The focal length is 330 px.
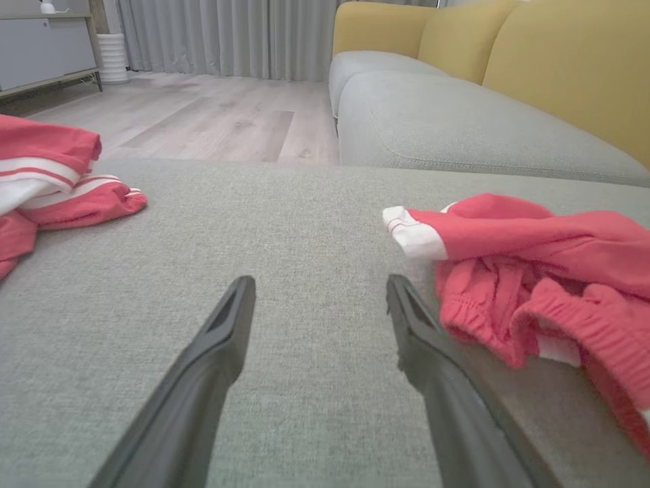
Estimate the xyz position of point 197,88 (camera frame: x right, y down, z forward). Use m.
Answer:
(-1.052, -1.284, 2.747)

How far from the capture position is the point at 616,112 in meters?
0.769

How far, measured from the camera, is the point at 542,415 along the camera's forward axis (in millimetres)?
146

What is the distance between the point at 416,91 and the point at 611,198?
2.411 feet

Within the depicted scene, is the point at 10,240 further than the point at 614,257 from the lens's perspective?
Yes

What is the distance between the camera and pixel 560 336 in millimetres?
171

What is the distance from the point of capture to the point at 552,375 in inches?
6.40

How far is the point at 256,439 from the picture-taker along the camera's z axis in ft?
0.433

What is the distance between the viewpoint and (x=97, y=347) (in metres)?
0.161

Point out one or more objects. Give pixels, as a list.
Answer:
- garment (577, 291)

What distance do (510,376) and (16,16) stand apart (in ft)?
8.524

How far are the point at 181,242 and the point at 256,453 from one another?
0.158 meters

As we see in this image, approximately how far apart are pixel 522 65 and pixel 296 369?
1432 millimetres

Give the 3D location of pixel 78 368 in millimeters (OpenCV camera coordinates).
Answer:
(-119, 60, 152)

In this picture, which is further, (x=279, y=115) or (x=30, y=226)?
(x=279, y=115)

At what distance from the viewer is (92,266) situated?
0.211m

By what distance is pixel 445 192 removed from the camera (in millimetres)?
334

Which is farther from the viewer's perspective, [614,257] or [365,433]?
[614,257]
